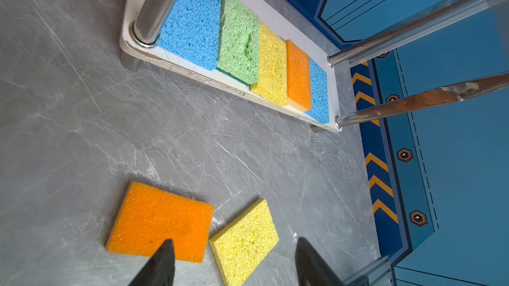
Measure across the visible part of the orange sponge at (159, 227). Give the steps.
True size ≈ 11.4 cm
Edge pixels: (118, 215), (206, 241)
Size in the image = √((206 - 118)² + (241 - 215)²) = 92 px
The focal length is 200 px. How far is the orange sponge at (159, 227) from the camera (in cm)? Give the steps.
Distance from the camera = focal length · true size / size in the image = 200 · 11.4 / 92 = 24.8 cm
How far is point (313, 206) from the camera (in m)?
0.483
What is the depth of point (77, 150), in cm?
21.9
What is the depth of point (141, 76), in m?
0.278
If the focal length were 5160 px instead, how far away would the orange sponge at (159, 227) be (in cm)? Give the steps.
Distance from the camera = focal length · true size / size in the image = 5160 · 11.4 / 92 = 639.4 cm
